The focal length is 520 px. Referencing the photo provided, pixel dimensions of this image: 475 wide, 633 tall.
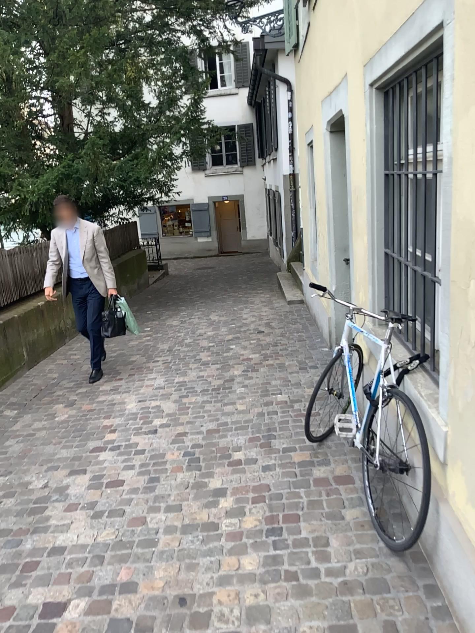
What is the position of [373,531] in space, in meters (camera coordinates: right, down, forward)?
(0.62, 1.01, 2.38)

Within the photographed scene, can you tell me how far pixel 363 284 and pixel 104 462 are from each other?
2.04 metres

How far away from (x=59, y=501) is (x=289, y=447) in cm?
140

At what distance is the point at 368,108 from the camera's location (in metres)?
2.95

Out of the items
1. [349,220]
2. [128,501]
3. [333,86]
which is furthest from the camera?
[333,86]

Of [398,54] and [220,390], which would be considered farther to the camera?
[220,390]

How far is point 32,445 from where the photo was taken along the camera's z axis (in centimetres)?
384

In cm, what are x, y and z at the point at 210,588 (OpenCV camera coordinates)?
(-11, 115, 215)

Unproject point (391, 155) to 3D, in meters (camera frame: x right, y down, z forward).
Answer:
(0.79, -0.79, 2.70)

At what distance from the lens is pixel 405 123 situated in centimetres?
243

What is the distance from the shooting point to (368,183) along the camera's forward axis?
312cm

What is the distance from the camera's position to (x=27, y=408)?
465 centimetres

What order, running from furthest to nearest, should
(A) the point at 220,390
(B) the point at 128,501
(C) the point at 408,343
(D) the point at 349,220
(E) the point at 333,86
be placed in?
(A) the point at 220,390 > (E) the point at 333,86 > (D) the point at 349,220 > (B) the point at 128,501 > (C) the point at 408,343

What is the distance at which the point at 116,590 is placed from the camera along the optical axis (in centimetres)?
221

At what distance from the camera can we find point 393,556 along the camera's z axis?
87.0 inches

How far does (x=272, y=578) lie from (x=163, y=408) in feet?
7.51

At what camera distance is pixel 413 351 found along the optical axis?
260 cm

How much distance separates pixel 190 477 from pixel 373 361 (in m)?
1.33

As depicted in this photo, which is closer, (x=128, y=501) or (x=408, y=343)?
(x=408, y=343)

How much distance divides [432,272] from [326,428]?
1532 millimetres

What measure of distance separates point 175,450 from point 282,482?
873mm

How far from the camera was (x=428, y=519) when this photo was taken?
2264 millimetres
